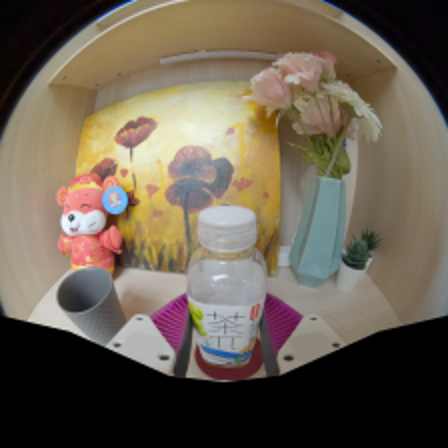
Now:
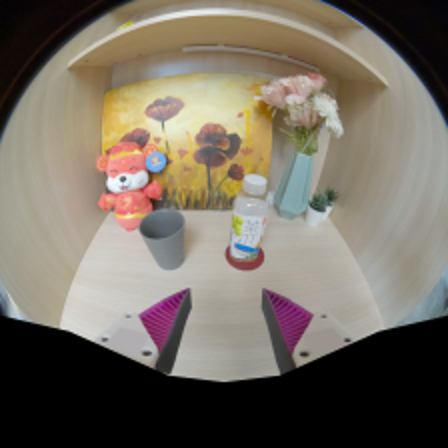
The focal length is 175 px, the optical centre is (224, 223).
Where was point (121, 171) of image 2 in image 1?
[72, 207]
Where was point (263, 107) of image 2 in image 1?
[261, 115]
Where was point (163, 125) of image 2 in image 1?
[131, 152]
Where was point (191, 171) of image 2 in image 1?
[162, 215]
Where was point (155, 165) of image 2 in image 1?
[113, 204]
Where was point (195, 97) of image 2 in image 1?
[170, 113]
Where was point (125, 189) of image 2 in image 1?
[74, 231]
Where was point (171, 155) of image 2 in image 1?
[137, 192]
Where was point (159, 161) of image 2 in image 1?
[118, 199]
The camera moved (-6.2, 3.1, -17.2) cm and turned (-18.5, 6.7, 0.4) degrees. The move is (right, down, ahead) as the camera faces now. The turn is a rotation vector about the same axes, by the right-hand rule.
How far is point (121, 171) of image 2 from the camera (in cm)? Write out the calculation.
Match in image 1: (72, 207)
Lens distortion: too large to triangulate
Depth by eye ≈ 34.3 cm
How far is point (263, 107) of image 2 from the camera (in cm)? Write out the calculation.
Match in image 1: (261, 115)
Lens distortion: too large to triangulate
Depth by eye ≈ 38.3 cm
